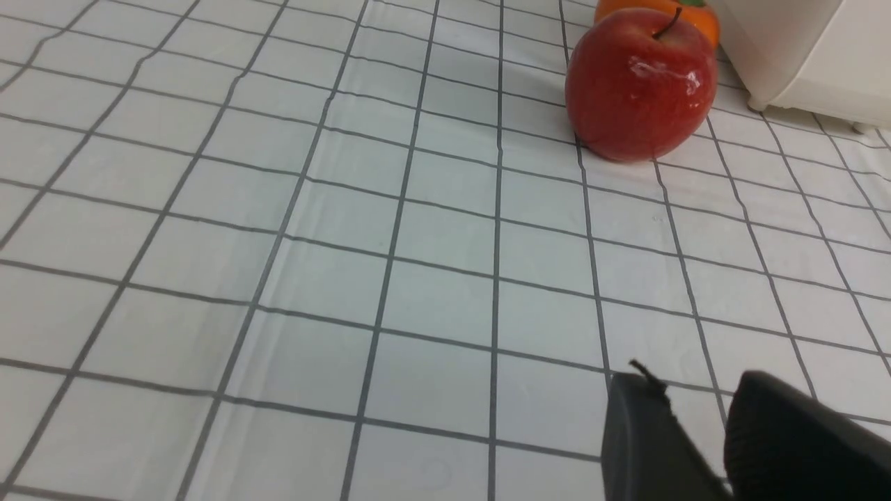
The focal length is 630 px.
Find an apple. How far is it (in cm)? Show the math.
Pixel: (640, 83)
Endpoints: (567, 69), (711, 105)
Apparent size = √((711 − 567)² + (105 − 69)²) = 148 px
True size ≈ 7.8 cm
Distance from the camera = focal length × true size / apparent size = 630 × 7.8 / 148 = 33.2 cm
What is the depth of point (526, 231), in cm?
30.6
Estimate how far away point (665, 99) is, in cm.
32.2
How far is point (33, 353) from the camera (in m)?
0.209
